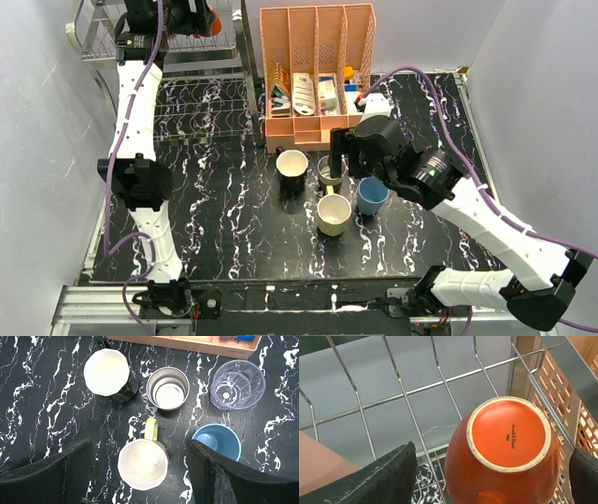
What is the lateral distance, with direction, from the gripper tips to the orange cup at (505, 461) in cm? -> Something like 0.6cm right.
Depth to the orange cup at (505, 461), please. I need it in cm. -> Somewhere near 14.2cm.
